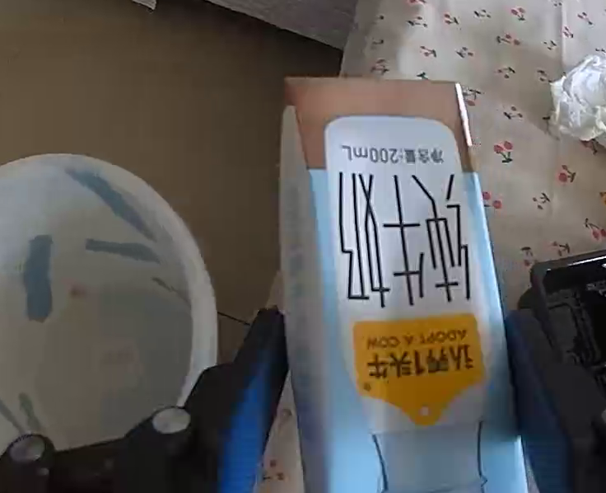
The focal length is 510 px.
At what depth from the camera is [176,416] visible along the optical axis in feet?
0.273

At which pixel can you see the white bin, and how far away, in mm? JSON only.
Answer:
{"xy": [58, 312], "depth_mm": 390}

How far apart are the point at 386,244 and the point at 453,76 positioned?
9.98 inches

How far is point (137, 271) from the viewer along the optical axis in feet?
1.212

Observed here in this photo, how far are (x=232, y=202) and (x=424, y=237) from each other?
0.516 meters

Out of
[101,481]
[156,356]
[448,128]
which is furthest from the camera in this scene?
[156,356]

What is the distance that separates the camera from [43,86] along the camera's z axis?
63.4 cm

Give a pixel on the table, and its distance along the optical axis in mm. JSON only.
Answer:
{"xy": [498, 24], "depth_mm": 345}

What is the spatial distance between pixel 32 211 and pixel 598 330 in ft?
1.106

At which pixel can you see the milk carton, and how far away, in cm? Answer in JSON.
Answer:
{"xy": [407, 337], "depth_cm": 10.1}

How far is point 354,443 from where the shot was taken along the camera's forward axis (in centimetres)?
9.4

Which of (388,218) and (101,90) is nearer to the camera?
(388,218)

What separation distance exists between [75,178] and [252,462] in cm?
22.8

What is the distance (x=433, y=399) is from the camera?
0.097 metres

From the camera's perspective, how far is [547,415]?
7.7cm

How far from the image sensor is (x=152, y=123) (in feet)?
2.091

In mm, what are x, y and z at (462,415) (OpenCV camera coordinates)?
(31, 35, 96)

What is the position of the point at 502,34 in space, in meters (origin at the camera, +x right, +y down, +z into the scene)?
(0.148, -0.161, 0.339)

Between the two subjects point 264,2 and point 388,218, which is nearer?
point 388,218

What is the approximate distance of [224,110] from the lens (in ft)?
2.168
